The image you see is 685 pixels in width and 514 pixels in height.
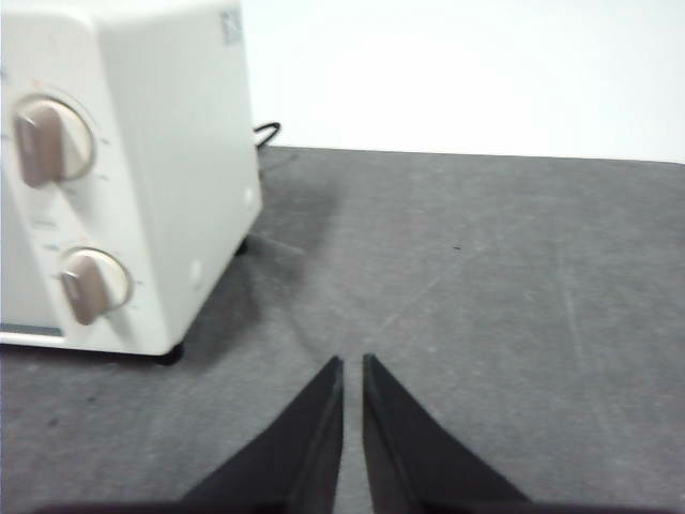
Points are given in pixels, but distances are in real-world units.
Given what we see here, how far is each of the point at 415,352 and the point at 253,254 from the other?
18.5 centimetres

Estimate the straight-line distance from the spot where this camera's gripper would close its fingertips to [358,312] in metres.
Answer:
0.244

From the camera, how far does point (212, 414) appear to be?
0.279 meters

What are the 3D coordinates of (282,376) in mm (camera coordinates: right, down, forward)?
(-44, 77, 307)

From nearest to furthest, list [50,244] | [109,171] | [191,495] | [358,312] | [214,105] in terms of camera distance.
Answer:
1. [191,495]
2. [109,171]
3. [50,244]
4. [214,105]
5. [358,312]

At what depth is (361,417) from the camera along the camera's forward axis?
0.917ft

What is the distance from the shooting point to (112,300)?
26.0cm

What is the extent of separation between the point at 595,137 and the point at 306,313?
526 millimetres

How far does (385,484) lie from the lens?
0.091 metres

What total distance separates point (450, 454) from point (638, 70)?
70.4 centimetres

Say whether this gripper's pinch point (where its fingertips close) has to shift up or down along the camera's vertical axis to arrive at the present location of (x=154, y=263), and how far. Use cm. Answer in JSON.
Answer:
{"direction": "up", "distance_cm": 2.5}

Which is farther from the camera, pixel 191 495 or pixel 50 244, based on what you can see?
pixel 50 244

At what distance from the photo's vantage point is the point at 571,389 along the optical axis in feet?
0.993

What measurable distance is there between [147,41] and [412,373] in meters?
0.239

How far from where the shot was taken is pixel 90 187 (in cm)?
22.9

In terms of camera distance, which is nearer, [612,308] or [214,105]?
[214,105]

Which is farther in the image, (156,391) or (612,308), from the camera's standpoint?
(612,308)

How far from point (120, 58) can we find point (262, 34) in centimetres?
48.3

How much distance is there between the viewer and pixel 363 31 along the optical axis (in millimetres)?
636

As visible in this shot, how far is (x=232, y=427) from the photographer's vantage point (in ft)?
0.892

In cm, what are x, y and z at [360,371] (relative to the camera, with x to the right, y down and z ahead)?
(0.6, 7.5, 31.3)

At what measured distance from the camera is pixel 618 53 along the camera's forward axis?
616 millimetres

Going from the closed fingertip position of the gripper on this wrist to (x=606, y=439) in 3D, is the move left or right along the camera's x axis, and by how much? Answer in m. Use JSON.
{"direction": "right", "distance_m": 0.141}

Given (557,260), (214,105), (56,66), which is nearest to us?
(56,66)

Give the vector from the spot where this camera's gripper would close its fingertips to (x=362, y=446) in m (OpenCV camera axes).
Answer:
(0.005, 0.074, 0.139)

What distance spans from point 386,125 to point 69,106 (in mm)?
528

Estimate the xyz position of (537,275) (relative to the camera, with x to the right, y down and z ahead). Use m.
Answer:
(0.161, 0.017, 0.417)
